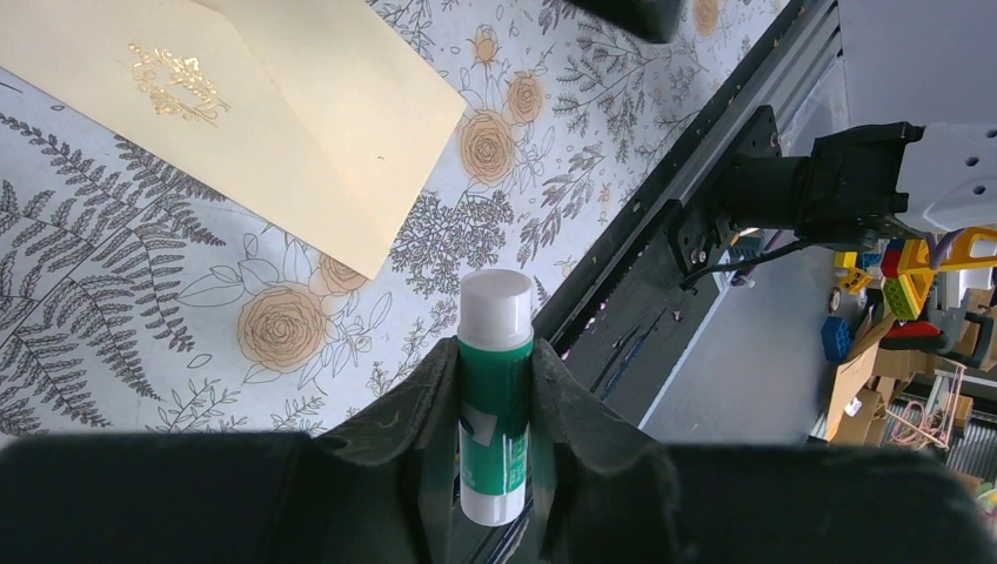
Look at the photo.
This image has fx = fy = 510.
Would you say the green plastic glue stick @ (496, 328) or the envelope @ (279, 94) is farther from the camera?
1) the green plastic glue stick
2) the envelope
=> 2
Now find how far the green plastic glue stick @ (496, 328) is from the envelope @ (279, 94).
1) 16.0 centimetres
2) 30.9 centimetres
3) 59.8 centimetres
4) 115.6 centimetres
=> 1
What gripper opening do I need for the white cap @ (496, 290)? Answer in centimetres.
=> 1.7 centimetres.
Let me check the distance from the gold emblem @ (167, 75) to the white cap @ (496, 290).
1) 43.9 centimetres
2) 26.7 centimetres
3) 16.2 centimetres
4) 72.4 centimetres
=> 3
Need the farther of the white cap @ (496, 290) and the gold emblem @ (167, 75) from the camera.
1) the gold emblem
2) the white cap
=> 1
